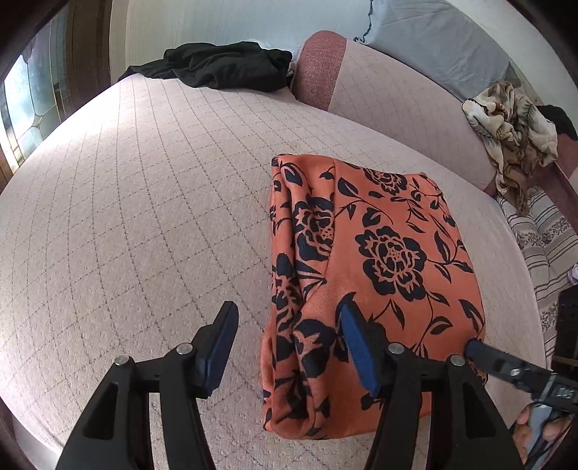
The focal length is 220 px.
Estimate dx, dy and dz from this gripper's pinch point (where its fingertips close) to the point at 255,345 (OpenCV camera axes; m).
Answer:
(-0.024, 0.037, 0.020)

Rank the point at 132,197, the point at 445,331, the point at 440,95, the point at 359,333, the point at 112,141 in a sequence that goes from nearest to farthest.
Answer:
the point at 359,333
the point at 445,331
the point at 132,197
the point at 112,141
the point at 440,95

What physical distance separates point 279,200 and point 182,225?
9.3cm

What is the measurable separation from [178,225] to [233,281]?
0.251ft

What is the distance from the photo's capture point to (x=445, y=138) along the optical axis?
1.564 feet

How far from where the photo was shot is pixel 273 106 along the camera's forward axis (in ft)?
1.286

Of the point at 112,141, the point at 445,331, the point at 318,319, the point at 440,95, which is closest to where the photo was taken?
the point at 318,319

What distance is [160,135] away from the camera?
0.851ft

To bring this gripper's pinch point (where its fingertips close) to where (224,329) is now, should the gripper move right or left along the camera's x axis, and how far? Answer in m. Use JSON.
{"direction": "left", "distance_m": 0.029}

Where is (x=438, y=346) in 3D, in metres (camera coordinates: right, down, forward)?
(0.126, 0.084, 0.143)

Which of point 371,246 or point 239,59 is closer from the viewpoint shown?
point 371,246

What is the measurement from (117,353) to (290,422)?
0.423 feet

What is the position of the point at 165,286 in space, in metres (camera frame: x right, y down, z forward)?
(-0.097, 0.031, 0.154)

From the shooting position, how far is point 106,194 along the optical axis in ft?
0.599

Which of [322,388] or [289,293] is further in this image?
[289,293]

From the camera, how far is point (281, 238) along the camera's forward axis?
0.556ft

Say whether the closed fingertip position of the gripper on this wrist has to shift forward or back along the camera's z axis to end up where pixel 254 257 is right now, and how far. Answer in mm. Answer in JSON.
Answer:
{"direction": "forward", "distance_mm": 64}

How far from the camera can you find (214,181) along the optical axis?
0.232 metres

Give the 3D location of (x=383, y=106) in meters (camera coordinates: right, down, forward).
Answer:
(0.246, -0.368, 0.457)

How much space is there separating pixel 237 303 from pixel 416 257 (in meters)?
0.162

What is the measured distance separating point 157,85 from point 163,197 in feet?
1.320

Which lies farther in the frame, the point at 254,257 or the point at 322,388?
the point at 254,257

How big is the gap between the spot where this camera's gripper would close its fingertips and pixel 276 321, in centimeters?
1.5

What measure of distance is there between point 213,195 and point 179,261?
8.5 centimetres

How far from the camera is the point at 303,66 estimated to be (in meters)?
0.433

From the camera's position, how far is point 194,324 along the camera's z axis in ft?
0.476

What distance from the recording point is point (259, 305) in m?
0.171
